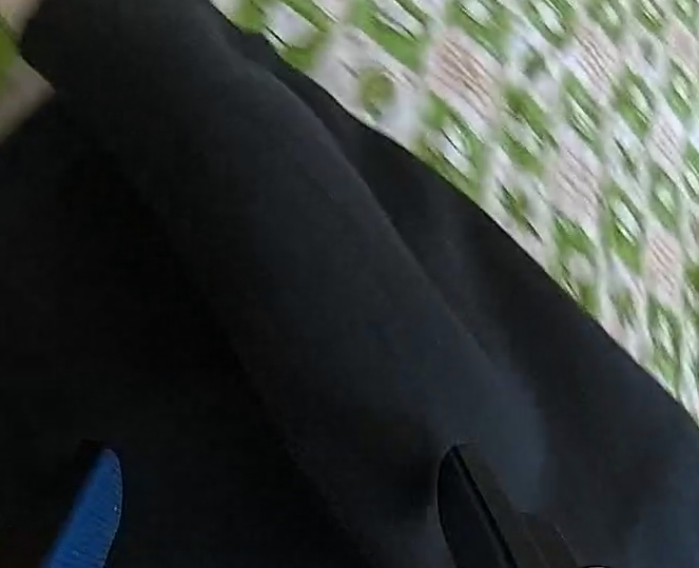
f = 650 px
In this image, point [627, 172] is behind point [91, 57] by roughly 0.218 m.
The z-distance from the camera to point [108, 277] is 0.134 m.
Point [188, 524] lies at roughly 0.126 m from the camera.
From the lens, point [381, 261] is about 0.127 m away.
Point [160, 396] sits 0.130 m from the camera.
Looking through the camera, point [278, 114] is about 0.125 m away.
